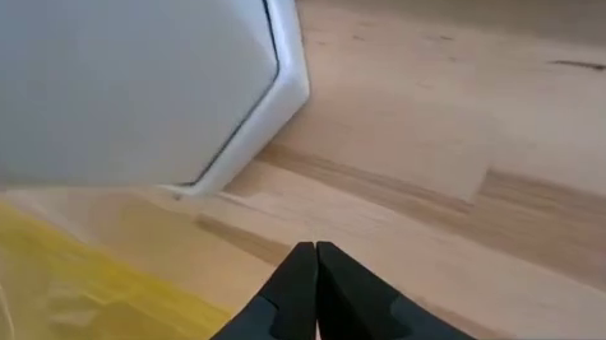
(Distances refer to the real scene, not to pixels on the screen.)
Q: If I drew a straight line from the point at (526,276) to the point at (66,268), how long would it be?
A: 9.8 inches
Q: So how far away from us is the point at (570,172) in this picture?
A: 5.4 inches
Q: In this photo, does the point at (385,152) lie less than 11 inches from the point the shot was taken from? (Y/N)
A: Y
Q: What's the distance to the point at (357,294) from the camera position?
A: 2.9 inches
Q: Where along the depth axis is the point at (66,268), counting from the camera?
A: 9.7 inches
